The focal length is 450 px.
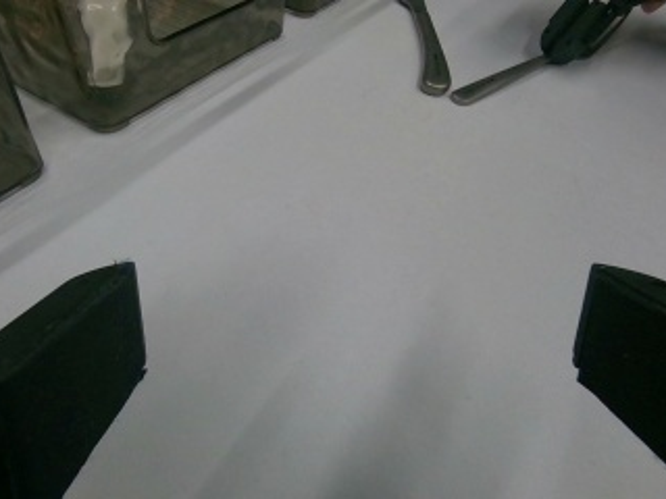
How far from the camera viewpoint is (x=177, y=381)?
13.9 centimetres

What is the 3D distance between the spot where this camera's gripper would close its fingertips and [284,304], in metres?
0.056

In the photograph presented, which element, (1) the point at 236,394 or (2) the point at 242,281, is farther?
(2) the point at 242,281

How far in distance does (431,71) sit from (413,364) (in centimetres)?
19.9

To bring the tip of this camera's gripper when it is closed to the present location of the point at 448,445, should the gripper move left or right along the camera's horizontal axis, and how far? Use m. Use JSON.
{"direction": "right", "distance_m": 0.029}

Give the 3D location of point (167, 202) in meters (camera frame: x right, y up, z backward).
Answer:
(-0.069, 0.020, -0.187)

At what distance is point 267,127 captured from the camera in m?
0.230

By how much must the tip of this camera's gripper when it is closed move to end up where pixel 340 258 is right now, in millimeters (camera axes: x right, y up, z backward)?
(-3, 4, -67)

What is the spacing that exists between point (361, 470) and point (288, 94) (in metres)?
0.197

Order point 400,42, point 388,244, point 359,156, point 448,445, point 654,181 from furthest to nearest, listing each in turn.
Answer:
point 400,42 → point 654,181 → point 359,156 → point 388,244 → point 448,445

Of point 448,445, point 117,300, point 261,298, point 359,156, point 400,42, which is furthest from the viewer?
point 400,42

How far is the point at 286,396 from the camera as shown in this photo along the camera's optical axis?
0.142m

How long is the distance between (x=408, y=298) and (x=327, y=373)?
0.147 feet

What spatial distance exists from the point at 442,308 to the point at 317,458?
0.073m

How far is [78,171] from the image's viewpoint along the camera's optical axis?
192 millimetres

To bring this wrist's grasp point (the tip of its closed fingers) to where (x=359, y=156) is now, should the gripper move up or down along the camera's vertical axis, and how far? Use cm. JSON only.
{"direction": "up", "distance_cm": 5.3}

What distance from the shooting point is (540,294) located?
0.184m

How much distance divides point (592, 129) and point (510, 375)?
0.611 feet

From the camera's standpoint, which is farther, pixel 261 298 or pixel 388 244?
pixel 388 244

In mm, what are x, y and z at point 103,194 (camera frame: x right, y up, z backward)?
(-96, 23, -186)

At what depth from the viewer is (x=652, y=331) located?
0.072 m

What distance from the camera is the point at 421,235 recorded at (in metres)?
0.195

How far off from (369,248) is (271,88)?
12.3 centimetres

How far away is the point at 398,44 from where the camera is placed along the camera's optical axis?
0.310 m

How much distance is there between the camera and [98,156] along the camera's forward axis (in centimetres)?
20.0

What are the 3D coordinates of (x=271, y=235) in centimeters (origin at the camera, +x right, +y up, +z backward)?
(-2.5, 0.5, -18.4)

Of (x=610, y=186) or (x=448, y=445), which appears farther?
(x=610, y=186)
